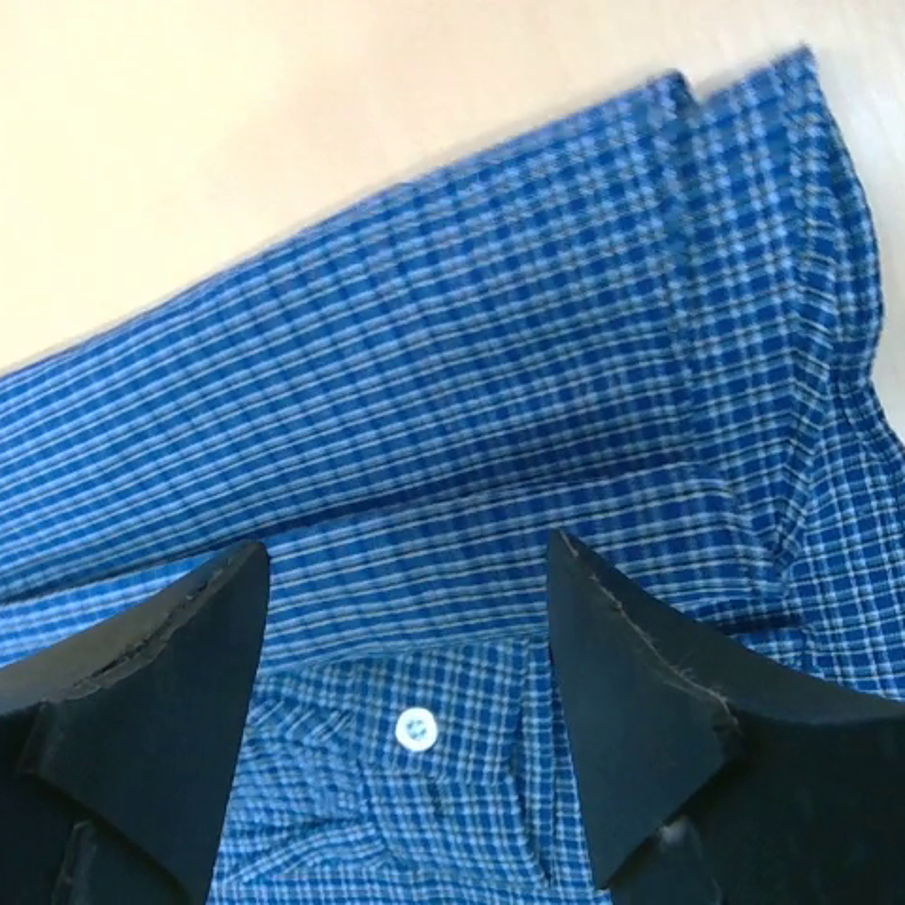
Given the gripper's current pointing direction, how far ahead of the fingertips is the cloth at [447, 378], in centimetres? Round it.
6 cm.
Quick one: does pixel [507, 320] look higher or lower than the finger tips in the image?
Higher.
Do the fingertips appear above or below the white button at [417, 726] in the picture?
Above.
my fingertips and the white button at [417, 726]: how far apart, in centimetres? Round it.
9 cm.
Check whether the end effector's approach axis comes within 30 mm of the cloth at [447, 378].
Yes.
